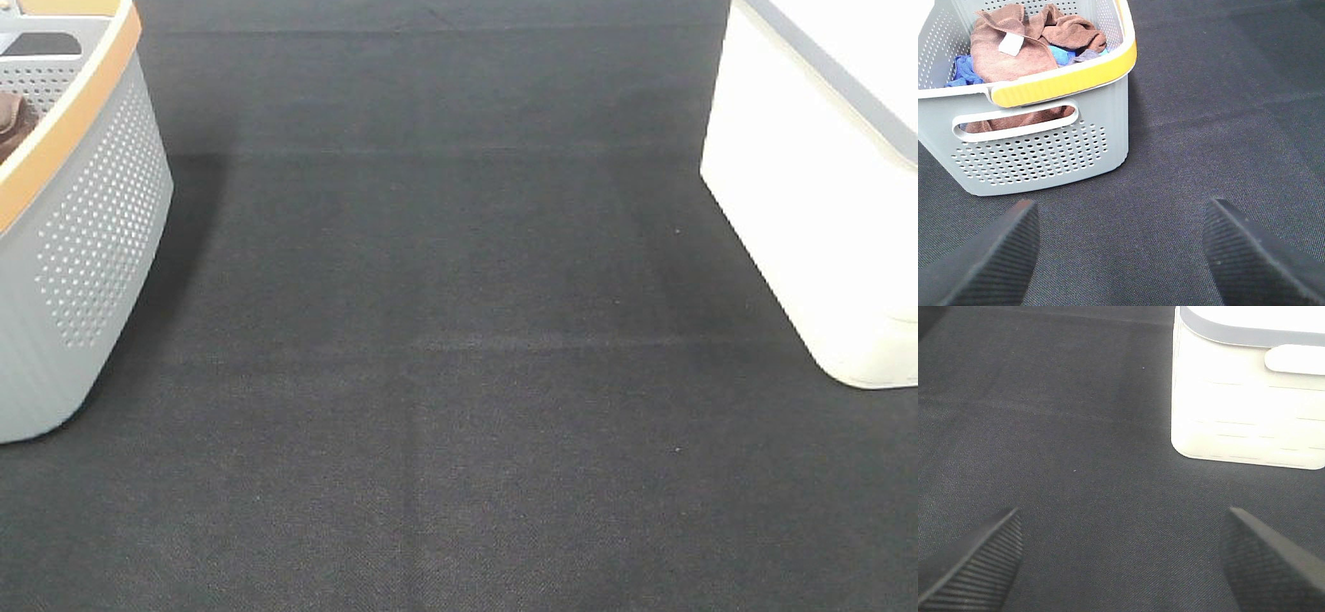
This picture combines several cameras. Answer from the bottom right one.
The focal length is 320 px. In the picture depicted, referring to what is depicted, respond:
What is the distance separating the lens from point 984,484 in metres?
0.42

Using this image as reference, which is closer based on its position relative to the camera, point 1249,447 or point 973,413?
point 1249,447

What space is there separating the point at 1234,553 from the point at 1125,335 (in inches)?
23.58

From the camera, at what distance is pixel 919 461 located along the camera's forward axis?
444mm

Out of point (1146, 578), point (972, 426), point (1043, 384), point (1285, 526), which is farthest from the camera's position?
point (1043, 384)

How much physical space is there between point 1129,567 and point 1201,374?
0.22 metres

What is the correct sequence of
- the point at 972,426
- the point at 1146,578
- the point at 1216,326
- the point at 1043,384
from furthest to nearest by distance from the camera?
the point at 1043,384 > the point at 972,426 > the point at 1146,578 > the point at 1216,326

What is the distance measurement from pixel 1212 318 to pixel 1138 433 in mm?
226

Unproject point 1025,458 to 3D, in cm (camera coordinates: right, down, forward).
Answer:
(-13.6, 1.5, 44.8)

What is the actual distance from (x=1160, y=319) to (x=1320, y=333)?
46.4 cm

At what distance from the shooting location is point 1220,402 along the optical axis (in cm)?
34.5

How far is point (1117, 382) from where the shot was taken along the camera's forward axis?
1.815 ft

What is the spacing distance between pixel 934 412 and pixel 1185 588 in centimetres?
44.8

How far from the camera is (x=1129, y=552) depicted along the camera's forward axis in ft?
1.19

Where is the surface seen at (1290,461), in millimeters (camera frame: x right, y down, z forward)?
(220, 18, 418)

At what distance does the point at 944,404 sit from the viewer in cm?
51.7

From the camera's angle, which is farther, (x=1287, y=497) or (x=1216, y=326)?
(x=1287, y=497)

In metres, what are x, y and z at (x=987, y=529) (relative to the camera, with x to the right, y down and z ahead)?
(-0.041, 0.025, 0.097)

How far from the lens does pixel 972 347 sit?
61.6cm

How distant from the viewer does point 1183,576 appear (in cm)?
34.6

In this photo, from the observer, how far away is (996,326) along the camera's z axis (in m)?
0.66

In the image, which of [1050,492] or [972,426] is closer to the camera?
[1050,492]

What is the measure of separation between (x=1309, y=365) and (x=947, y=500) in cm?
42.8
